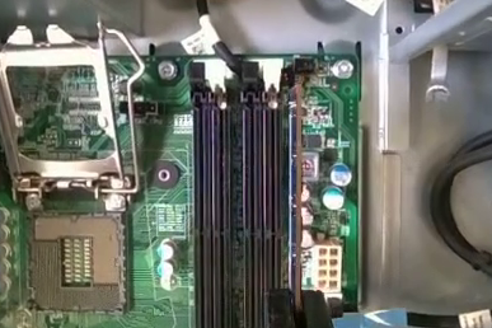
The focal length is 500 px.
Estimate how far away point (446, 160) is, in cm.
21.9
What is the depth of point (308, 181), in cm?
20.4
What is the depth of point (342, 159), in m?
0.206
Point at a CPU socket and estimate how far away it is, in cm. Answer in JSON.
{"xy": [76, 252], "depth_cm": 21.1}
